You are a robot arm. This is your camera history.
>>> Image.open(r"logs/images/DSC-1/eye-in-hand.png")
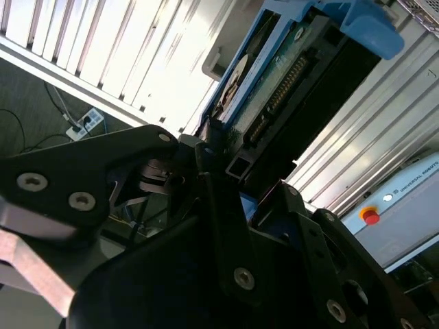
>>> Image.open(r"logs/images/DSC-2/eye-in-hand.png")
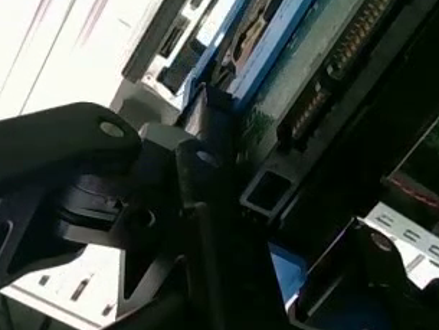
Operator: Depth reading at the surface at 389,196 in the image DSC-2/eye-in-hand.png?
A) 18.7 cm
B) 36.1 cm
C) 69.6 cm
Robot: B
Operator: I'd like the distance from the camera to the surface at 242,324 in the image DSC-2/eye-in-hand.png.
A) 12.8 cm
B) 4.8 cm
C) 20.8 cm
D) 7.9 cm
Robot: D
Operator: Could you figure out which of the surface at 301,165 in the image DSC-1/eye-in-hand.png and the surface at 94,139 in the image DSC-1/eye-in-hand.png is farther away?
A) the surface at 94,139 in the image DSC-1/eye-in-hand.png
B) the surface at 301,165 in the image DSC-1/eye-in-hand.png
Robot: B
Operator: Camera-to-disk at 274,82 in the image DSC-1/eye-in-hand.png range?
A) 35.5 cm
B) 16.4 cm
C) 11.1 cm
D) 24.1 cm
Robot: C
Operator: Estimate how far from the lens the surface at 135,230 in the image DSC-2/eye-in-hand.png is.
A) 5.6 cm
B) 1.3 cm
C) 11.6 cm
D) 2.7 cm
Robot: C
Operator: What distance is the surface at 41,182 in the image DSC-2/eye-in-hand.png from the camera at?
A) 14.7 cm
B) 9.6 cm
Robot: B
